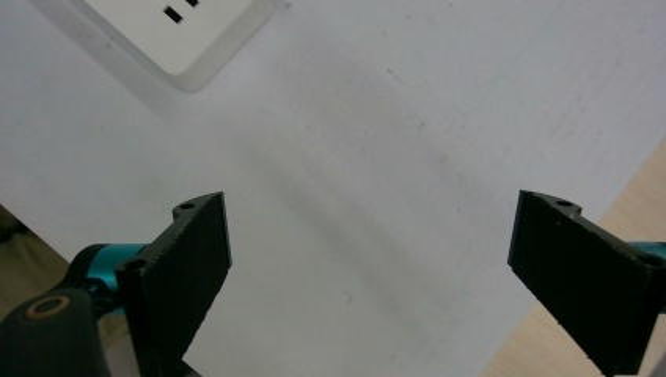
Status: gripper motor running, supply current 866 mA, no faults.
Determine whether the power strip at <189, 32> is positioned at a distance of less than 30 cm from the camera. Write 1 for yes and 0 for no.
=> 1
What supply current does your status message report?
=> 866 mA
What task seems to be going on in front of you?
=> Unclear; the open gripper is over a white surface
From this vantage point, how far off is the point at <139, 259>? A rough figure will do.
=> About 6 cm.
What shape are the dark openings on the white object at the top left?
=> They are rectangular.
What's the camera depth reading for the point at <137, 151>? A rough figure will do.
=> About 23 cm.
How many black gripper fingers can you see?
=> I can see two black gripper fingers.
